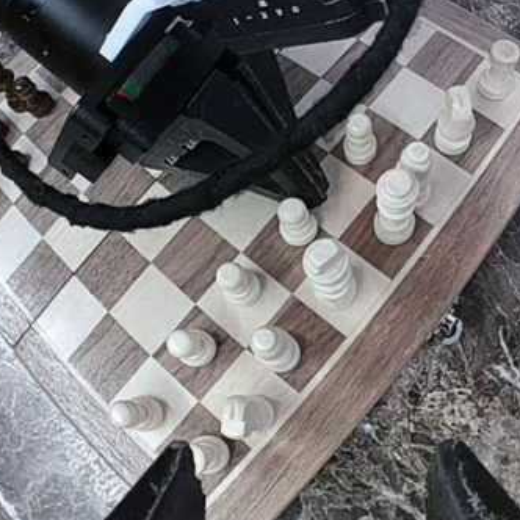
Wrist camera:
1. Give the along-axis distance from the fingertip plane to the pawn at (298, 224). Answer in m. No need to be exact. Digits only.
0.14
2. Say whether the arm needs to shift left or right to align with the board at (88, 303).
left
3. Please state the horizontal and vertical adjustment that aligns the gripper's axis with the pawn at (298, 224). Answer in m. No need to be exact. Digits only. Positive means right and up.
-0.01, -0.02
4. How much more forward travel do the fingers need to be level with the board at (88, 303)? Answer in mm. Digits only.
126
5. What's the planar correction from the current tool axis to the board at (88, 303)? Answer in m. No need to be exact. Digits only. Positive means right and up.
-0.11, -0.06
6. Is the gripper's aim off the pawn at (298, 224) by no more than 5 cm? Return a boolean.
True
